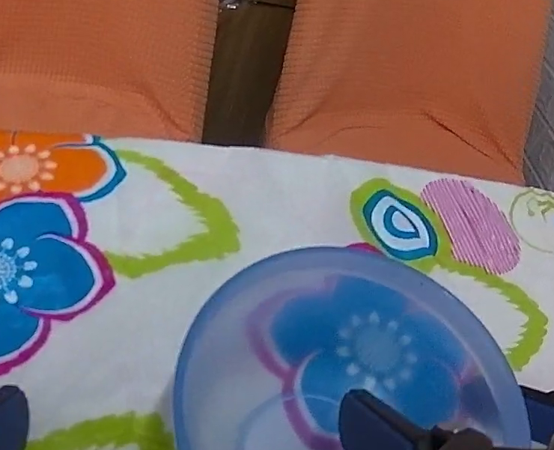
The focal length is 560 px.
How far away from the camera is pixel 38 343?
0.160 m

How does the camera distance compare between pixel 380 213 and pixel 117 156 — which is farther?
pixel 380 213

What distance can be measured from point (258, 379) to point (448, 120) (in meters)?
0.666

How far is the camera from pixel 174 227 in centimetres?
20.7

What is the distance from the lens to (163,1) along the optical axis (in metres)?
0.545

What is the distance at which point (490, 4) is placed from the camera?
671mm

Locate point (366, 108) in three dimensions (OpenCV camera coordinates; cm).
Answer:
(12.0, -15.3, 71.8)

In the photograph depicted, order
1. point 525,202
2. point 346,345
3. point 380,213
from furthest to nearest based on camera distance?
point 525,202, point 380,213, point 346,345

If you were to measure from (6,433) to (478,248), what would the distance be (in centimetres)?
21.7

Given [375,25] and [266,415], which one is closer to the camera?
[266,415]

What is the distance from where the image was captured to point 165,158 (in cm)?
22.9

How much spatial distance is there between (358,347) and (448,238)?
0.092 metres

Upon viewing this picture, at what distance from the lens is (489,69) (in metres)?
0.719

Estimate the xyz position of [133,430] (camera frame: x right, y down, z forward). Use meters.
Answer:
(-0.041, 0.061, 0.153)

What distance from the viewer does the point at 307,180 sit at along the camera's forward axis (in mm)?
247

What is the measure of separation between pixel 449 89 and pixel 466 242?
52.8 cm

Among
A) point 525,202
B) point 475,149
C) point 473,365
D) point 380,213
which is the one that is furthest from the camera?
point 475,149

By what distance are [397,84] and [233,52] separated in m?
0.305

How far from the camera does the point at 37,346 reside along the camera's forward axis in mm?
160

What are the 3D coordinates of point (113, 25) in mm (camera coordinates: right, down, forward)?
(-169, -218, 555)

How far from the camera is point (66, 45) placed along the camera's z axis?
56.3 centimetres

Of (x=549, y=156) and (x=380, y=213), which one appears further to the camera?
(x=549, y=156)

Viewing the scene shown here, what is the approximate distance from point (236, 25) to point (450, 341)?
784 mm
